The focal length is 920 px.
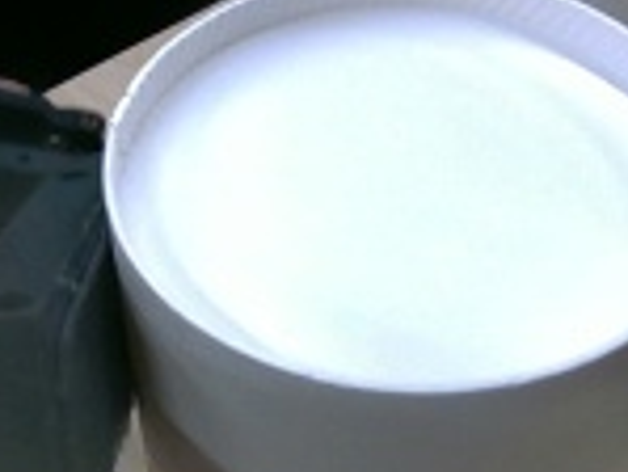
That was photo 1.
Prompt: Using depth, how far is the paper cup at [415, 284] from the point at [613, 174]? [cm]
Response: 2.2 cm.

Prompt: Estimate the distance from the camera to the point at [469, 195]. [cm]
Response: 8.2 cm.

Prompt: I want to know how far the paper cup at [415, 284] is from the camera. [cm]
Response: 7.7 cm.

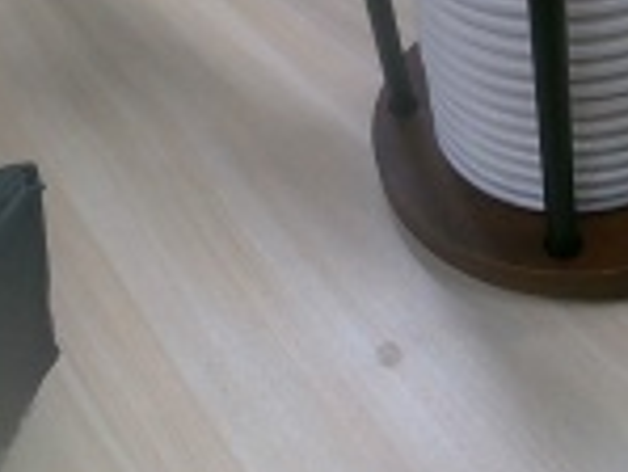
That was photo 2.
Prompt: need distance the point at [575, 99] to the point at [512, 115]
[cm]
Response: 1.4 cm.

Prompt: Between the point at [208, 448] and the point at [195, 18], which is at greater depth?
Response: The point at [195, 18].

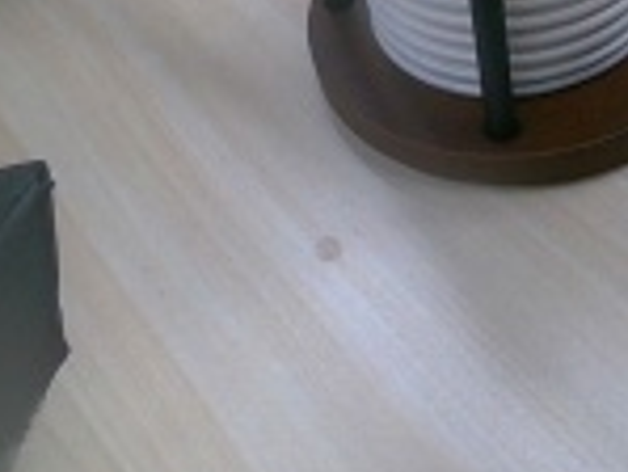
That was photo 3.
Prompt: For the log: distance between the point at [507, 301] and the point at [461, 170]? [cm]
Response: 3.2 cm.

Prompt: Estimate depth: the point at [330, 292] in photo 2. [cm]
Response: 23.4 cm.

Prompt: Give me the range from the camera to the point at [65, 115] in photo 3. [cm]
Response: 25.8 cm.

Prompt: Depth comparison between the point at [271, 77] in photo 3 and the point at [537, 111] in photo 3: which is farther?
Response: The point at [271, 77] in photo 3.

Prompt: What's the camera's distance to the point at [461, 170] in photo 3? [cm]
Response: 20.8 cm.

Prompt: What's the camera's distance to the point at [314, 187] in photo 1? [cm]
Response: 8.3 cm.

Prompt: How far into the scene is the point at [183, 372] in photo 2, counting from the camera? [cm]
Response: 23.0 cm.

